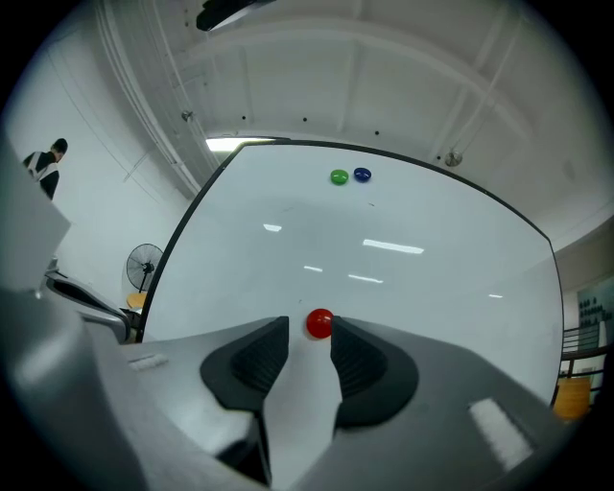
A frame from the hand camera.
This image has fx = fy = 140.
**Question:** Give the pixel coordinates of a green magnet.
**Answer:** (338, 175)

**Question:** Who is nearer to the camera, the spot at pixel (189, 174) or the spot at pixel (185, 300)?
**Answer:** the spot at pixel (185, 300)

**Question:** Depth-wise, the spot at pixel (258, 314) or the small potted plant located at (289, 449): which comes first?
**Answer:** not found

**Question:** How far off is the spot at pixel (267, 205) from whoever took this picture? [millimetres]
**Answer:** about 206 millimeters

